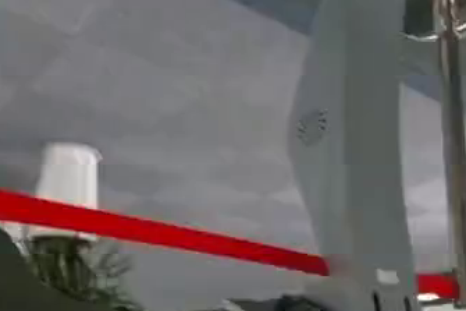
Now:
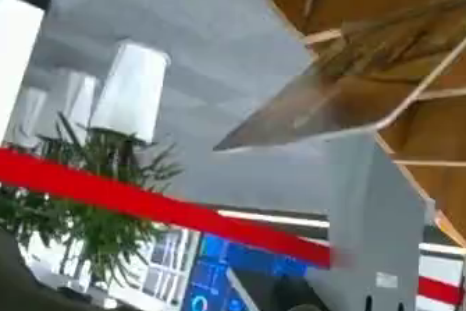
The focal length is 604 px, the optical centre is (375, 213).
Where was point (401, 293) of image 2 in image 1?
[404, 288]
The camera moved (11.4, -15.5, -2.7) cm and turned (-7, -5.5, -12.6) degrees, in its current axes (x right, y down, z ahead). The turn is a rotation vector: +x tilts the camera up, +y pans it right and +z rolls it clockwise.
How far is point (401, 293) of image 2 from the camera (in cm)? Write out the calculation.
In image 1: (404, 288)
Lens distortion: small
With the camera's turn undone = (404, 288) rotated by (7, 5.5, 12.6) degrees = (453, 226)
Parallax in y = 226 - 293 = -67 px
Pixels from centre = 226 - 213 = 13 px
Depth = (focal length * move down - pixels from centre * move ahead) / parallax = (604 * (-15.5) - 13 * (-2.7)) / (-67) = (-9362 - (-35.1)) / (-67) = -9326.9 / (-67) = 139.2 cm
